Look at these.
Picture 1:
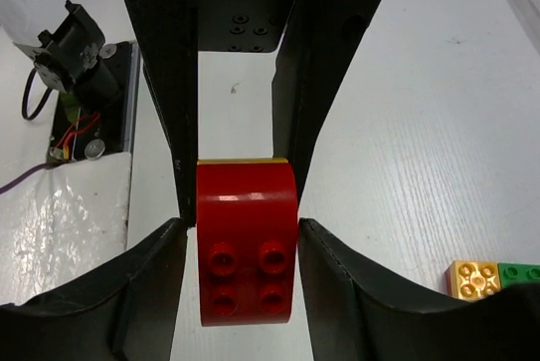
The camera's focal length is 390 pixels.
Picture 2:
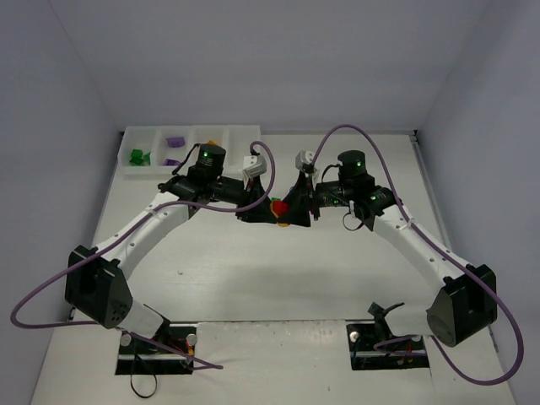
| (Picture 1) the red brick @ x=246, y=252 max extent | 2 inches |
